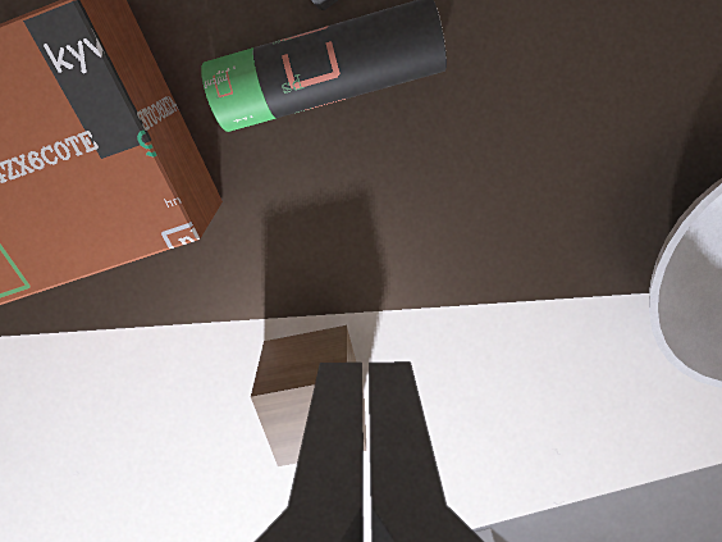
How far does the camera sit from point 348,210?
196 millimetres

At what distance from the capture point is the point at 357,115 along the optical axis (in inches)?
7.11

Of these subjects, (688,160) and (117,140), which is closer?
(117,140)

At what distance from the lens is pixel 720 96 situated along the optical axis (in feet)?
0.59

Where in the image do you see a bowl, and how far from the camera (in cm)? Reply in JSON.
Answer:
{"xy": [721, 282], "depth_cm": 20.8}

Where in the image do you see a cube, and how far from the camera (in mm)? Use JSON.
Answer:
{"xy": [295, 386], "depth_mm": 189}

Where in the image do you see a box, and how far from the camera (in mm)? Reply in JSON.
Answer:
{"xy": [68, 153], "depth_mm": 149}

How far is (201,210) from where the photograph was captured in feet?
0.56

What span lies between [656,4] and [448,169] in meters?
0.08

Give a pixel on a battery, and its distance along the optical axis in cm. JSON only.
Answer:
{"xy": [325, 64], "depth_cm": 15.4}

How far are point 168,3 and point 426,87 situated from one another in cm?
8.4

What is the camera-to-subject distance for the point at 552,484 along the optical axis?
26.2 cm

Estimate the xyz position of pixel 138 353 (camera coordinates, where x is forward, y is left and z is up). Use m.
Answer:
(0.221, 0.091, -0.034)

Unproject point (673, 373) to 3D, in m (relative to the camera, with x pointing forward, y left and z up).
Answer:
(0.233, -0.136, -0.045)

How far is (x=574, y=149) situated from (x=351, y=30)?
0.289 ft

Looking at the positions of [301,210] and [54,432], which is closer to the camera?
[301,210]

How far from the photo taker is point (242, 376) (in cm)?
22.8

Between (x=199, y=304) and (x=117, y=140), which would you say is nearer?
(x=117, y=140)

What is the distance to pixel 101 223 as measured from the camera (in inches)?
6.23

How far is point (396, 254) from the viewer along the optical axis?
20.4 centimetres

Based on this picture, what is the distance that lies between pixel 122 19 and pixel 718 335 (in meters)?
0.24
